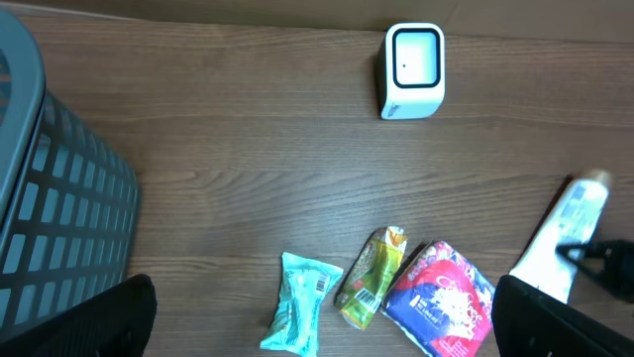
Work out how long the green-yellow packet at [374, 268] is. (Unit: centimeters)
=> 13.6 centimeters
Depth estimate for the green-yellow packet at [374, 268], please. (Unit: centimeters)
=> 42.3 centimeters
